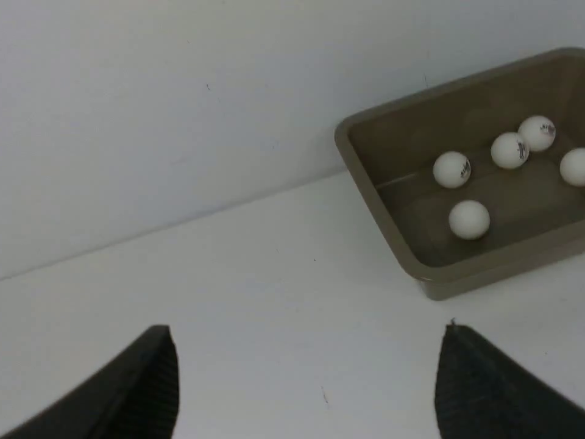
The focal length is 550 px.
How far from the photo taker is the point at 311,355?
52.2 centimetres

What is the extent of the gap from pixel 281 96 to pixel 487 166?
25.7 cm

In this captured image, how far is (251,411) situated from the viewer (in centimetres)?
49.5

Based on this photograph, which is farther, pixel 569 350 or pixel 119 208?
pixel 119 208

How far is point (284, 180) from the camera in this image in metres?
0.652

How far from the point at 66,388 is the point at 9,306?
13.7 centimetres

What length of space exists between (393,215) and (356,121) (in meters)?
0.113

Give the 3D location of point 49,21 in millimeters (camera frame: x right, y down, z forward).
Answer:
(-190, -155, 435)

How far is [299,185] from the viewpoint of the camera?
0.668m

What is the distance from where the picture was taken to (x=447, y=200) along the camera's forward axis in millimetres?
613

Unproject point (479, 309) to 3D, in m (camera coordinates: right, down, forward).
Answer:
(0.179, 0.086, 0.527)

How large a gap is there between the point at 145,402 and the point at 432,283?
38.9 centimetres

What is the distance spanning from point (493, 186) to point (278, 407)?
339 millimetres

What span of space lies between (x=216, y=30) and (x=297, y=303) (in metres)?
0.272

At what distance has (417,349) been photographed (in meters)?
0.510

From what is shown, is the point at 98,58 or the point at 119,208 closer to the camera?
the point at 98,58

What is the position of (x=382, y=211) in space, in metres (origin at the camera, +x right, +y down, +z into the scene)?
(0.083, -0.008, 0.502)

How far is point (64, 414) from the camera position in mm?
80

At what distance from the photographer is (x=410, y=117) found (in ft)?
1.990

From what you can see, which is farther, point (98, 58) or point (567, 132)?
point (567, 132)

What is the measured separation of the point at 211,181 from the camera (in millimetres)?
617
